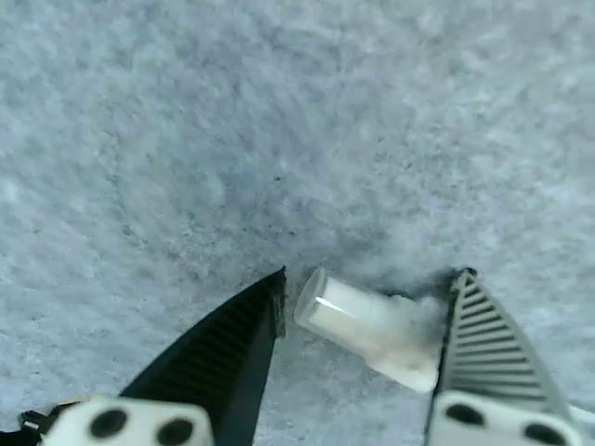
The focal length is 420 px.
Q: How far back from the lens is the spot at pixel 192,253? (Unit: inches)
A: 4.9 in from the camera.
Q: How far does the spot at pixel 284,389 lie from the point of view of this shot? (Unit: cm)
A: The spot at pixel 284,389 sits about 16.8 cm away.
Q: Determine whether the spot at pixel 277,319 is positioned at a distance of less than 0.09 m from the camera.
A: no
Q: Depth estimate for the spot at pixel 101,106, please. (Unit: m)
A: 0.097 m from the camera.
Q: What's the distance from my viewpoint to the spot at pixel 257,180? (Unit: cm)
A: That's 10.2 cm.
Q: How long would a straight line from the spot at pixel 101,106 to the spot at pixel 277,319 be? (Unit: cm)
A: It comes to 7.2 cm.
